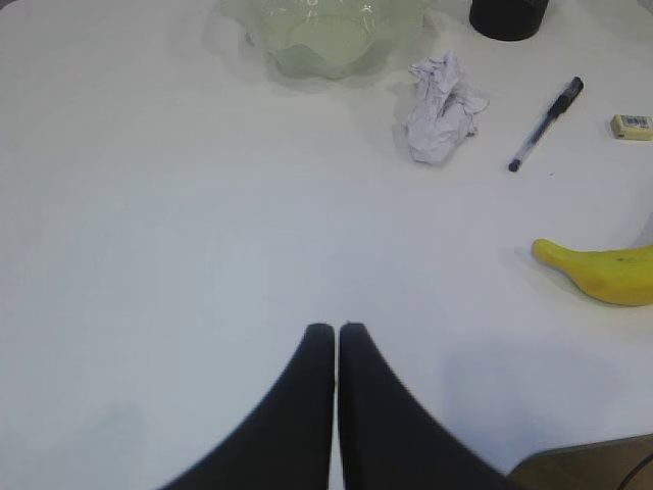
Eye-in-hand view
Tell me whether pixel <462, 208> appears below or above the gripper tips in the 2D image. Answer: Above.
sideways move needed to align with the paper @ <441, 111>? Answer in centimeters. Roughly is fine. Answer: 10 cm right.
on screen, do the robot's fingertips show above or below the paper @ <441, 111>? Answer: Below.
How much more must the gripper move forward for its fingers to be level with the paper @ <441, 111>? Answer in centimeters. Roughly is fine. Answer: ~37 cm.
